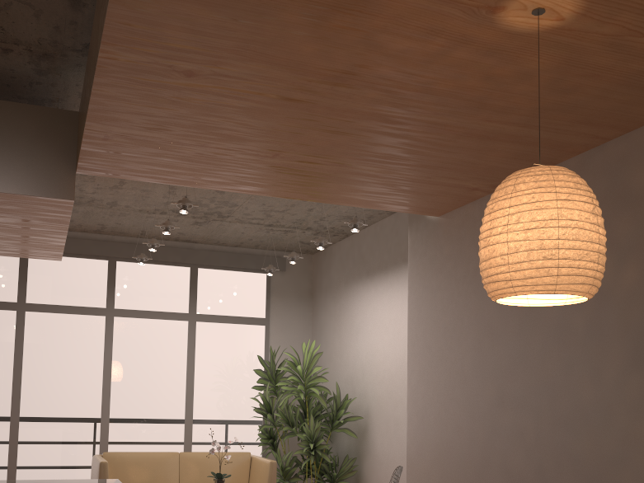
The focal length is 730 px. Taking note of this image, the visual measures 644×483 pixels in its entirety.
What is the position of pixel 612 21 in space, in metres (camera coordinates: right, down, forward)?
(1.04, -0.78, 2.80)

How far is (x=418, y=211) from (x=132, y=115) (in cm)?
239

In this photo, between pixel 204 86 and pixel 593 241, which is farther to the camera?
pixel 204 86

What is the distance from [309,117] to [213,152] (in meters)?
0.75

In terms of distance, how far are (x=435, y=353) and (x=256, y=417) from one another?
369 cm

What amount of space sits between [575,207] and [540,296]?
1.40 ft

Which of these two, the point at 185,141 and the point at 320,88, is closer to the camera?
the point at 320,88

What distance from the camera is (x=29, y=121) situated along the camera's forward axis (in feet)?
14.9

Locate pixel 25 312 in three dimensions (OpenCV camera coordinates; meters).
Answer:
(-3.48, 0.83, 8.36)

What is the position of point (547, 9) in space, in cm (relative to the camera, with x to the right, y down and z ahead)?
(79, -80, 273)

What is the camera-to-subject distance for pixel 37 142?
4.53 m

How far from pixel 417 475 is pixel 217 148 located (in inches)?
113

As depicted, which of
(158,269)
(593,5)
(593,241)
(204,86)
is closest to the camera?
(593,241)

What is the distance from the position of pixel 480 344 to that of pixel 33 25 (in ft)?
10.8

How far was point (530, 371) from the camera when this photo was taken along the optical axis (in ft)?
14.1

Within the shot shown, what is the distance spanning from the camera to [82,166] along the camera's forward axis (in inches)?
175

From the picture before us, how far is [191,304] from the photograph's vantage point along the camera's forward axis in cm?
912

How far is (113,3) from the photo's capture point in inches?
106

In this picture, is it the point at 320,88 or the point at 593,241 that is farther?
the point at 320,88

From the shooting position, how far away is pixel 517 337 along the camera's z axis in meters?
4.45

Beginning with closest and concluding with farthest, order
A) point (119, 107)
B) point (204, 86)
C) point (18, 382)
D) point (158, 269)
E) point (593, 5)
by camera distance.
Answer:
1. point (593, 5)
2. point (204, 86)
3. point (119, 107)
4. point (18, 382)
5. point (158, 269)

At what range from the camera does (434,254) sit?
5.50 m

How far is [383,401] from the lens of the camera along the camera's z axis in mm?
7542
